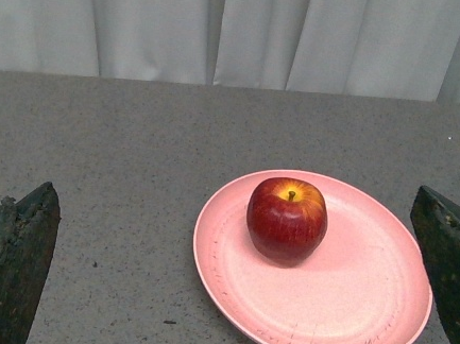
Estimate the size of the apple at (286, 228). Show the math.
Actual span ~ 8.4 cm
Edge pixels: (286, 177), (286, 264)
Apparent span = 264 - 177 = 87 px
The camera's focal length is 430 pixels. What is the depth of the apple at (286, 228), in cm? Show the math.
Depth = focal length * actual span / apparent span = 430 * 8.4 / 87 = 41.5 cm
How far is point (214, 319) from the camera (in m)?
0.377
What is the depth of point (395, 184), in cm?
55.2
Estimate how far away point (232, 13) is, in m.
0.660
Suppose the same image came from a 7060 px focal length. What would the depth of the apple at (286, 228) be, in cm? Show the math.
Depth = focal length * actual span / apparent span = 7060 * 8.4 / 87 = 681.7 cm
